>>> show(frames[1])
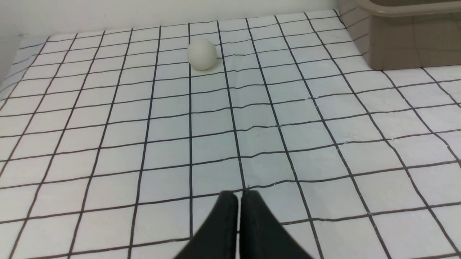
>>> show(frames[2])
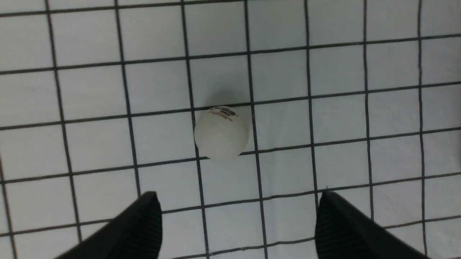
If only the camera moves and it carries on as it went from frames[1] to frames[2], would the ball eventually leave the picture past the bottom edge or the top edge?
the bottom edge
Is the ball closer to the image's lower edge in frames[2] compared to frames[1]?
yes
